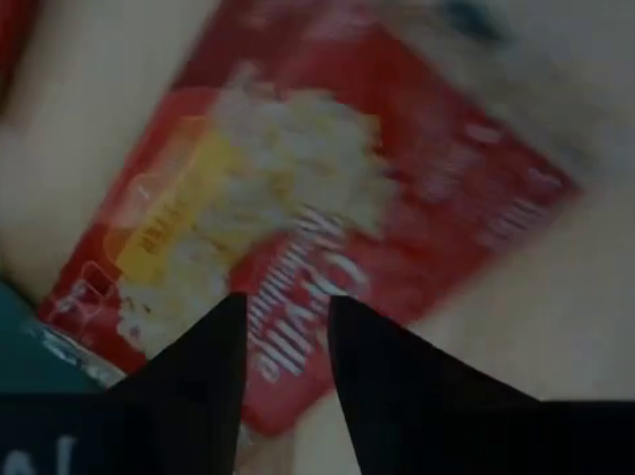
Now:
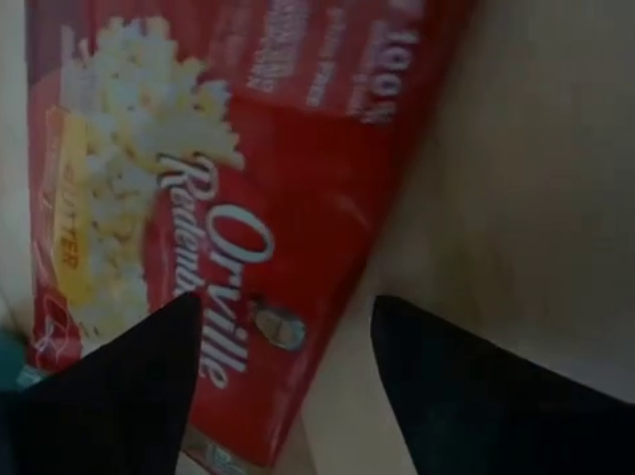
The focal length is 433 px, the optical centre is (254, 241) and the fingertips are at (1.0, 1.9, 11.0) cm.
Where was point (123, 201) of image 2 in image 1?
[240, 221]
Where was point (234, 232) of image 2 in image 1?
[337, 276]
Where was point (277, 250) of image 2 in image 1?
[367, 299]
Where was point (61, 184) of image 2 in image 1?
[177, 184]
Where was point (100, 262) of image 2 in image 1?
[183, 257]
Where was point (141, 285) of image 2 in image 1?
[220, 285]
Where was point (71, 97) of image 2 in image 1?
[225, 119]
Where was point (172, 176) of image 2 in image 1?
[306, 222]
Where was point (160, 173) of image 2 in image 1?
[295, 215]
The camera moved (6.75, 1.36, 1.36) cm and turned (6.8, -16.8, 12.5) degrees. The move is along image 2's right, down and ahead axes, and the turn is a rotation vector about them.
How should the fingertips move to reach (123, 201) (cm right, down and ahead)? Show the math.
In image 1: (240, 221)
Lens distortion: small
With the camera's turn undone = (240, 221) rotated by (-6.8, 16.8, -12.5) degrees = (370, 262)
Shift in x = 370 − 123 = 247 px
Pixels from centre = 370 − 254 = 116 px
Depth = (focal length × move right − pixels from centre × move ahead) ÷ shift = (433 × 6.75 − 116 × 1.36) ÷ 247 = (2922.75 − 157.76) ÷ 247 = 2764.99 ÷ 247 = 11.2 cm
Right of the camera = (x − centre x) × depth ÷ focal length = (123 − 254) × 11.2 ÷ 433 = -3.4 cm
Down from the camera = (y − centre y) × depth ÷ focal length = (201 − 241) × 11.2 ÷ 433 = -1.0 cm
Offset = (right, down, depth) − fingertips = (-3.4, -1.0, 11.2) − (1.0, 1.9, 11.0) = (-4.4, -2.9, 0.2) cm
Between the fingers? no
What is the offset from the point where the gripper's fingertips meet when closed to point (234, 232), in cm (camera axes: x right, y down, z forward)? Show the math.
In image 1: (337, 276)
Lens distortion: small
With the camera's turn undone = (337, 276) rotated by (-6.8, 16.8, -12.5) degrees = (495, 299)
Shift in x = 495 − 234 = 261 px
Pixels from centre = 495 − 254 = 241 px
Depth = (focal length × move right − pixels from centre × move ahead) ÷ shift = (433 × 6.75 − 241 × 1.36) ÷ 261 = (2922.75 − 327.76) ÷ 261 = 2594.99 ÷ 261 = 9.9 cm
Right of the camera = (x − centre x) × depth ÷ focal length = (234 − 254) × 9.9 ÷ 433 = -0.5 cm
Down from the camera = (y − centre y) × depth ÷ focal length = (232 − 241) × 9.9 ÷ 433 = -0.2 cm
Offset = (right, down, depth) − fingertips = (-0.5, -0.2, 9.9) − (1.0, 1.9, 11.0) = (-1.5, -2.1, -1.1) cm
Between the fingers? no
